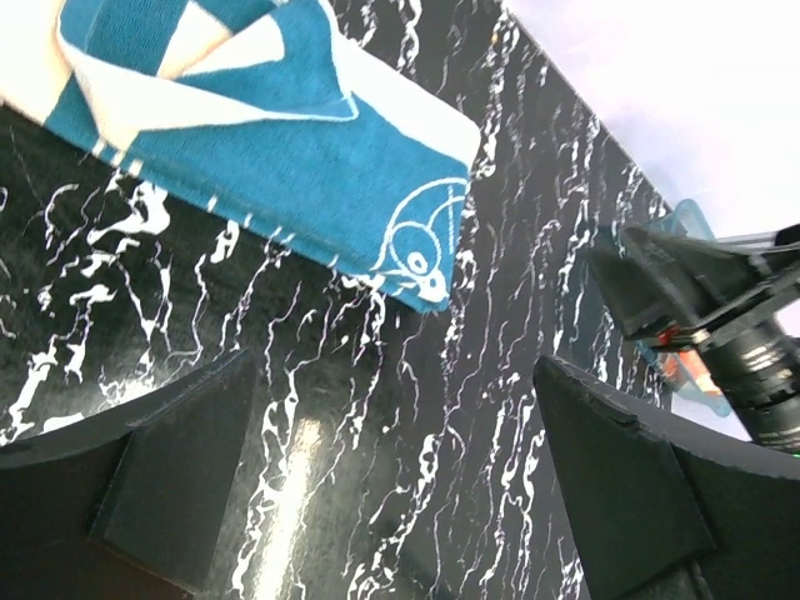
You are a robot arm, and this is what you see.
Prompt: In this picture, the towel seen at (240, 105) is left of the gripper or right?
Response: left

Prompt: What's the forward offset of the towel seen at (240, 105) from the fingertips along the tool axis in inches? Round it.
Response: 9 in

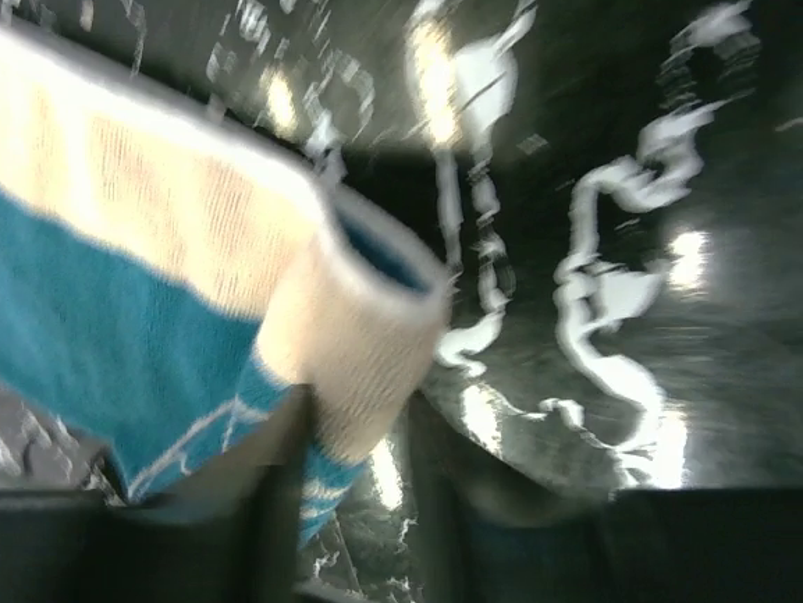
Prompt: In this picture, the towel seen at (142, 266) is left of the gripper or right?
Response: left

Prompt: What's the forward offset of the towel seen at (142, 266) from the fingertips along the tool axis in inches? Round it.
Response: 2 in

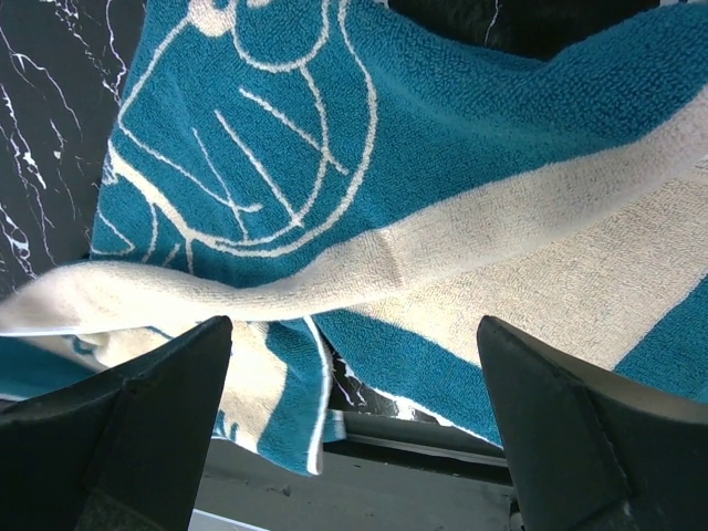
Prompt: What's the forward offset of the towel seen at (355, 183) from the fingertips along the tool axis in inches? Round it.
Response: 3 in

